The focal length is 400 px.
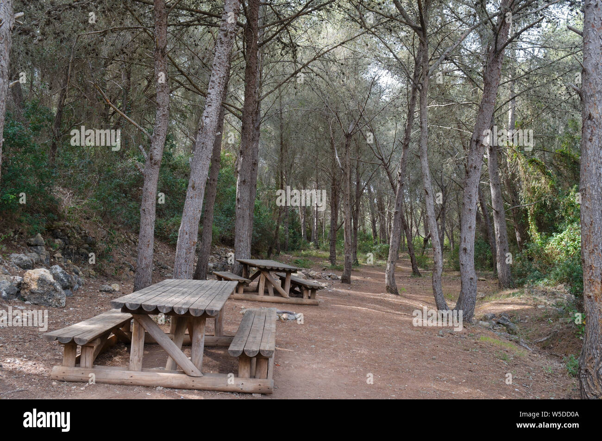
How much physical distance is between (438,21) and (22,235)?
1222 centimetres

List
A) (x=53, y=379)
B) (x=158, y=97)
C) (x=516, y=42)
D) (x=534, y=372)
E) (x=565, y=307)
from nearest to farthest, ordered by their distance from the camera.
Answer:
(x=53, y=379) → (x=534, y=372) → (x=158, y=97) → (x=565, y=307) → (x=516, y=42)

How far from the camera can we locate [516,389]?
512 cm

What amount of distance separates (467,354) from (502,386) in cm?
136

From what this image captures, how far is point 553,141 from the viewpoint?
1652 cm

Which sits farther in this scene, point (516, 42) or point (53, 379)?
point (516, 42)

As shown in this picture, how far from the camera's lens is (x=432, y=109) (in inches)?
707

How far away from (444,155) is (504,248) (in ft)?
25.0

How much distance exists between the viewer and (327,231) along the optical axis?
46219mm

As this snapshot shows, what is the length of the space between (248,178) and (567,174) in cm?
1205

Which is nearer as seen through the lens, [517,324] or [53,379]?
[53,379]

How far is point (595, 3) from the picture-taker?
197 inches

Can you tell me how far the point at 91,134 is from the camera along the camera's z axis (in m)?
11.3

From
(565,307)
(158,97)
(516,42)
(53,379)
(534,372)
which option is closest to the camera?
(53,379)

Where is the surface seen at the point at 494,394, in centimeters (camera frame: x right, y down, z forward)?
(231, 208, 481)

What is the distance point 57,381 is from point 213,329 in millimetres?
3055

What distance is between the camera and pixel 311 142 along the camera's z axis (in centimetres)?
2077

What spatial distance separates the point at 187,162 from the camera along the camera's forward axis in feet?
54.1

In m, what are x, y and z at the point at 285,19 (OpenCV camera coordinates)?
(-0.40, -4.99, 9.98)

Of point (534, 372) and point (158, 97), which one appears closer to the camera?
point (534, 372)

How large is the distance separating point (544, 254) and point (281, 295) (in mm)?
9451

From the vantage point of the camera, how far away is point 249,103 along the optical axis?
10.4 m
